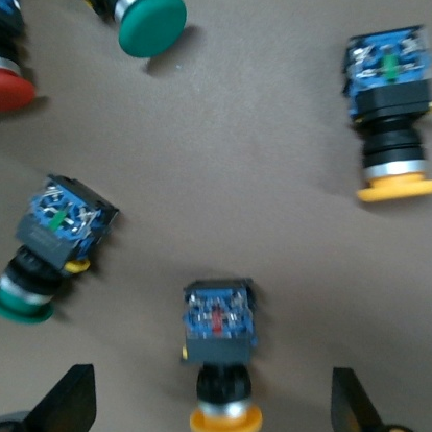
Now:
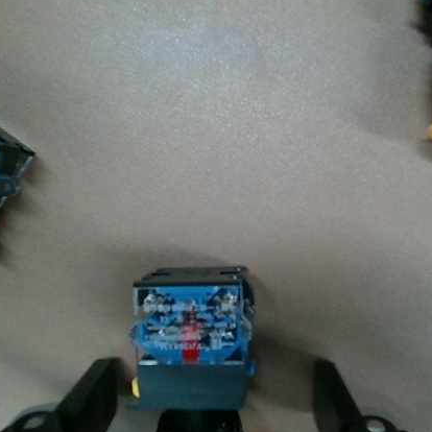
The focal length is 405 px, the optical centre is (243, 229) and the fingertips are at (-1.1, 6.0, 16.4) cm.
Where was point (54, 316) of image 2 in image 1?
[132, 311]
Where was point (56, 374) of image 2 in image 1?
[133, 347]
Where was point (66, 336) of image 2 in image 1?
[139, 323]
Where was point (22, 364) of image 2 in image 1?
[111, 342]
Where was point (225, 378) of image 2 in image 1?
[237, 346]
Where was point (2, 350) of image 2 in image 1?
[99, 333]
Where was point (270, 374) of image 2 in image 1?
[269, 347]
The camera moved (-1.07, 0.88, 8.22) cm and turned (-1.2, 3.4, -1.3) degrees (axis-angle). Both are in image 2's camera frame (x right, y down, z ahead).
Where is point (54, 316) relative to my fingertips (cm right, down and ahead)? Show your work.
Match in image 1: (132, 311)
Lens distortion: small
Without the rotation = (132, 311) rotated by (1.2, -3.4, 1.3) degrees = (104, 301)
Shift in x = 104 − 54 = 50 px
Pixels from centre = 104 − 243 = -139 px
Depth = (focal length × move right − pixels from centre × move ahead) ÷ shift = (405 × (-1.07) − (-139) × 8.22) ÷ 50 = (-433.35 − (-1142.58)) ÷ 50 = 709.23 ÷ 50 = 14.2 cm
Right of the camera = (x − centre x) × depth ÷ focal length = (54 − 243) × 14.2 ÷ 405 = -6.6 cm
Down from the camera = (y − centre y) × depth ÷ focal length = (316 − 229) × 14.2 ÷ 405 = 3.1 cm
From the fingertips = (right, down, depth) − fingertips = (-6.6, 3.1, 14.2) − (-1.1, 6.0, 16.4) = (-5.5, -2.9, -2.2) cm
Would the fingertips close on that exact spot? no
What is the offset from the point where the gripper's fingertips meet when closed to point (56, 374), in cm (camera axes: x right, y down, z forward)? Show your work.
Match in image 1: (133, 347)
Lens distortion: small
Without the rotation = (133, 347) rotated by (1.2, -3.4, 1.3) degrees = (105, 337)
Shift in x = 105 − 56 = 49 px
Pixels from centre = 105 − 243 = -138 px
Depth = (focal length × move right − pixels from centre × move ahead) ÷ shift = (405 × (-1.07) − (-138) × 8.22) ÷ 49 = (-433.35 − (-1134.36)) ÷ 49 = 701.01 ÷ 49 = 14.3 cm
Right of the camera = (x − centre x) × depth ÷ focal length = (56 − 243) × 14.3 ÷ 405 = -6.6 cm
Down from the camera = (y − centre y) × depth ÷ focal length = (374 − 229) × 14.3 ÷ 405 = 5.1 cm
From the fingertips = (right, down, depth) − fingertips = (-6.6, 5.1, 14.3) − (-1.1, 6.0, 16.4) = (-5.5, -0.9, -2.1) cm
Would the fingertips close on that exact spot? no
